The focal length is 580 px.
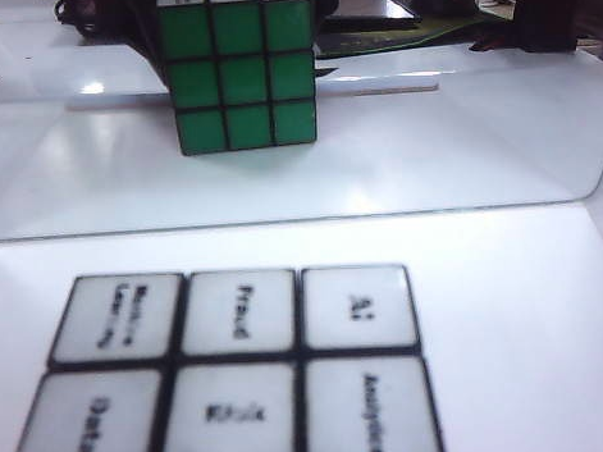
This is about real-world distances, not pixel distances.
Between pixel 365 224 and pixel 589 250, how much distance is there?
0.233ft

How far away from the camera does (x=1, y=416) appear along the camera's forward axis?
14.1cm

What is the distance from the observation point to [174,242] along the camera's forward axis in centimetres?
18.3

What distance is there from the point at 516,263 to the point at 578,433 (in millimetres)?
56

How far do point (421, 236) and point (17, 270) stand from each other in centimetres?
12.4

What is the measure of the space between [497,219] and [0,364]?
0.15 m

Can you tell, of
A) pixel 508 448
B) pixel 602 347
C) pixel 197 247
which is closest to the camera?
pixel 508 448

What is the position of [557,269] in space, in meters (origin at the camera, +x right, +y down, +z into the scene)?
(0.078, 0.013, 0.177)

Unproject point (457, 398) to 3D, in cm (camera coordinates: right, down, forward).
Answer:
(4.0, 4.4, 14.6)

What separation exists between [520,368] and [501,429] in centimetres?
2.0

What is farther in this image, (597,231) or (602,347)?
(597,231)

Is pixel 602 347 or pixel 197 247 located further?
pixel 197 247

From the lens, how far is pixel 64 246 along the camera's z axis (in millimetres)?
181

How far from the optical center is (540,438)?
13.8cm

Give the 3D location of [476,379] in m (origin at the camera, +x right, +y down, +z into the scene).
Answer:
(0.046, 0.040, 0.150)

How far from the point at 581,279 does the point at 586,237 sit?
0.066 feet

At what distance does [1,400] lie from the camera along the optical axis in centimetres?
14.4

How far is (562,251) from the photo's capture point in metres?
0.18

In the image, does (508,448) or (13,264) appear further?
(13,264)

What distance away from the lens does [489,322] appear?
16.2 centimetres

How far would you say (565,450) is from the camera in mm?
136

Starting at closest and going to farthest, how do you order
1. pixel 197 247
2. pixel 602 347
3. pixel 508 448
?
pixel 508 448 < pixel 602 347 < pixel 197 247

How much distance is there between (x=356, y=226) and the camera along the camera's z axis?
0.628 ft
